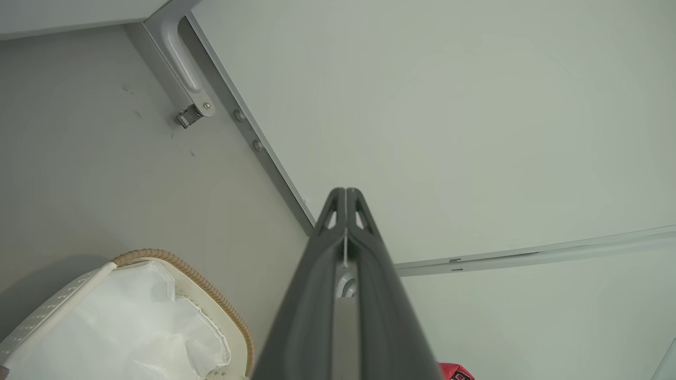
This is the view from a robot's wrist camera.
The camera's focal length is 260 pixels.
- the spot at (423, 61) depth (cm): 53.6
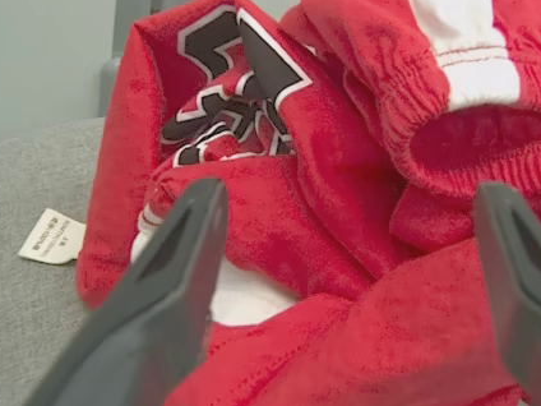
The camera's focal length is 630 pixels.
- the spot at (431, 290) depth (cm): 17.1
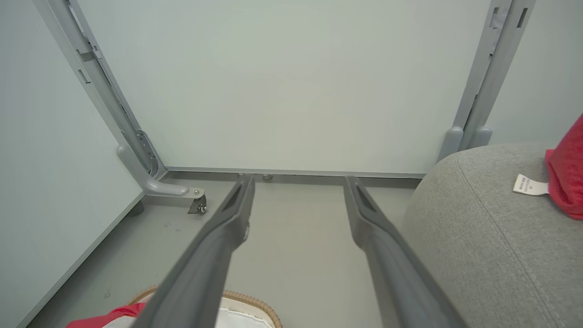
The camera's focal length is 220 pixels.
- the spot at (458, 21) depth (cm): 43.8
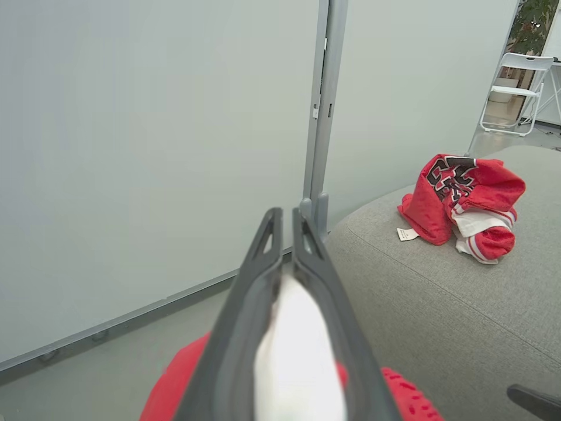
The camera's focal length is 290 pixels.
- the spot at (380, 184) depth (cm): 102.1
